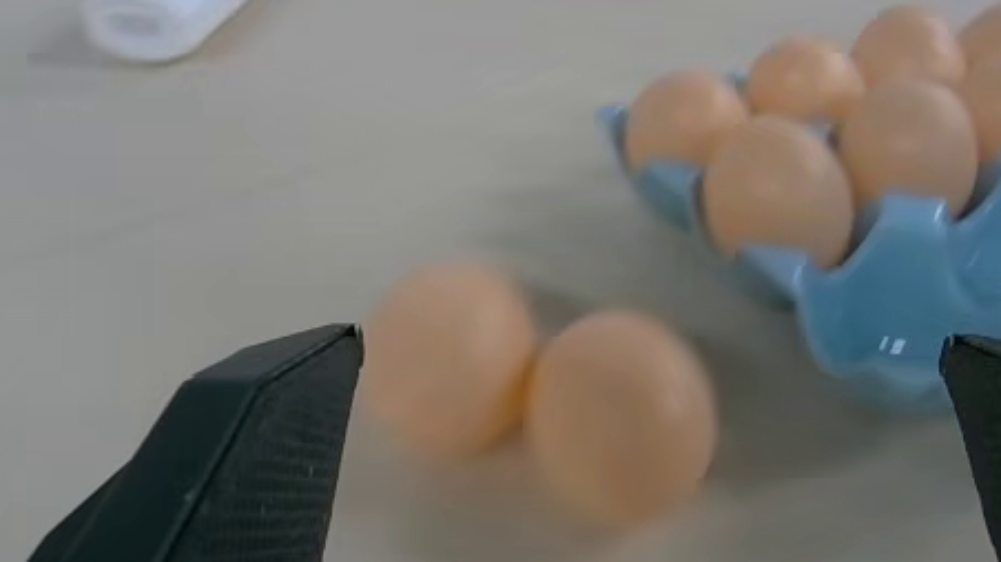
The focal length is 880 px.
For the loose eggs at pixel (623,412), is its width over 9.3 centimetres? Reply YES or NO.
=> NO
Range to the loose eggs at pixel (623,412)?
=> 16.6 centimetres or so.
